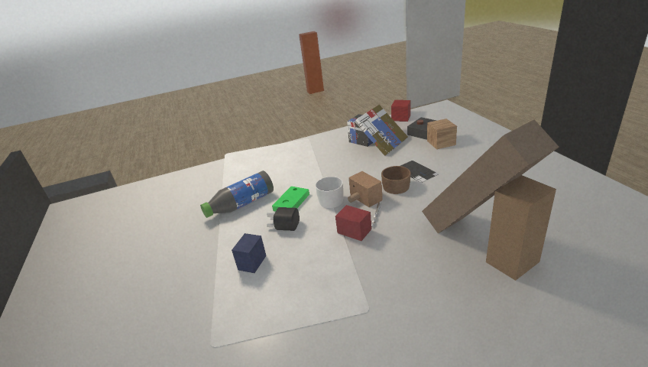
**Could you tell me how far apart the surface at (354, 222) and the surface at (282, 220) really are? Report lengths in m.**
~0.14 m.

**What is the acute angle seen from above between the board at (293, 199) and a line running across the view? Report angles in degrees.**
~63°.

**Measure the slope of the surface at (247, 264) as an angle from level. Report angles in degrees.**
~90°.

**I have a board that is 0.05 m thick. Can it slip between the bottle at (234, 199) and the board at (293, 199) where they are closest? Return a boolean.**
False

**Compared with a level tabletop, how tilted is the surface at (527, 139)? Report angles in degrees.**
~35°.

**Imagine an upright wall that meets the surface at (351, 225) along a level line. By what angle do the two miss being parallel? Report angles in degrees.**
~1°.

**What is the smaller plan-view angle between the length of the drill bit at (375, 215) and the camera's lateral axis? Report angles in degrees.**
~73°.

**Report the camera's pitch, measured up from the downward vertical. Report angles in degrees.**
~58°.

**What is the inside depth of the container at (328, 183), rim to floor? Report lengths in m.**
~0.04 m.

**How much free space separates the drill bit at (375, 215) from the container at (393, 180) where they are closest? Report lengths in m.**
~0.04 m.

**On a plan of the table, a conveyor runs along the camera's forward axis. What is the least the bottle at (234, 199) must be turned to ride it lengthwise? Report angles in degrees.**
~56°.

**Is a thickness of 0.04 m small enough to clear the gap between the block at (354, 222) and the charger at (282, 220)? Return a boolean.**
True

